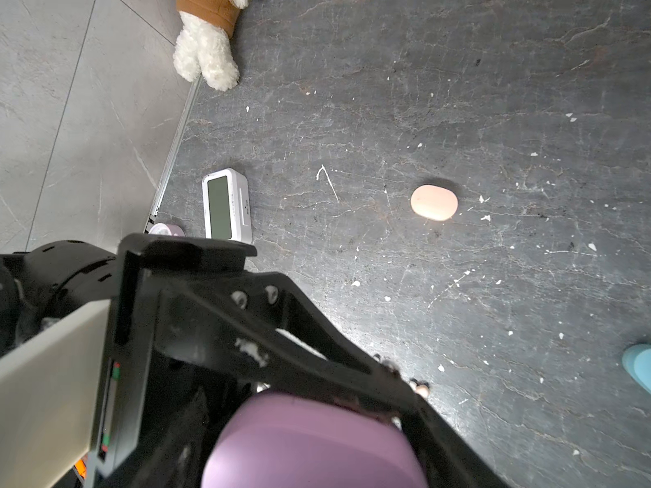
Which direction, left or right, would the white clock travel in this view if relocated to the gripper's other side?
right

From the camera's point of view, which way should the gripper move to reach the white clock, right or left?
left

